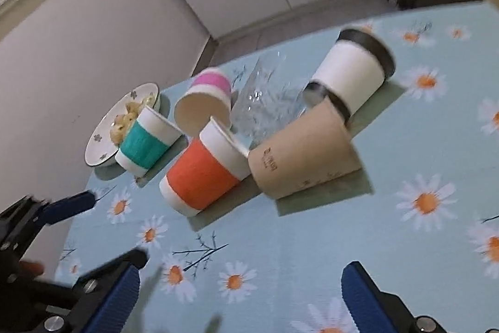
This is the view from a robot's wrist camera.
(1) If the items were listed from top to bottom as they appear in the image, would the dark lid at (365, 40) come before the orange-banded paper cup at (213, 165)?
Solution: yes
(2) Which direction, right or left as seen by the camera, moves the orange-banded paper cup horizontally farther from the dark lid?
Solution: left
(3) In a mirrored, selfie-style preview of this shot, which way from the orange-banded paper cup is the dark lid: left or right?
Solution: left
